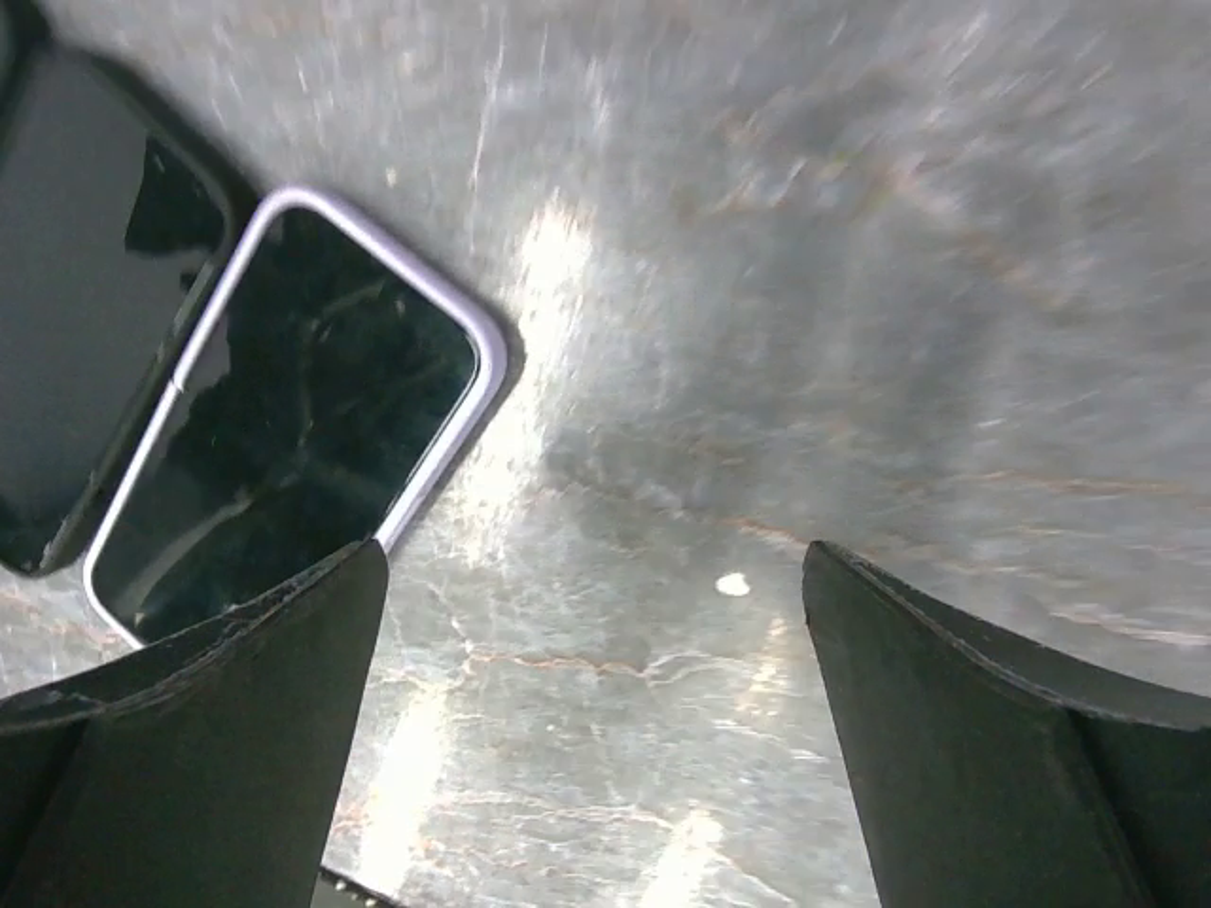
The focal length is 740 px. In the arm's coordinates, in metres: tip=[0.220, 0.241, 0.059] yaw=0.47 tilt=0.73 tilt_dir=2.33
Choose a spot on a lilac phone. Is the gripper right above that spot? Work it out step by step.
Lilac phone: at (286, 445)
Spot straight below the gripper: (635, 507)
Gap right in the image ≈ -0.093 m
Gap up in the image ≈ 0.015 m
Image right, in the arm's axes = (cos(yaw), sin(yaw)) = (cos(0.47), sin(0.47)) = (0.892, 0.453)
Image up, in the arm's axes = (-sin(yaw), cos(yaw)) = (-0.453, 0.892)
Move = gap right × image right + gap up × image up = -0.093 × (0.892, 0.453) + 0.015 × (-0.453, 0.892) = (-0.090, -0.029) m
Goal = tip + move = (0.220, 0.241) + (-0.090, -0.029) = (0.130, 0.212) m
Distance to move = √((-0.090)² + (-0.029)²) = 0.095 m
Lined up (within 0.02 m)? 0.095 ≥ 0.02, so no
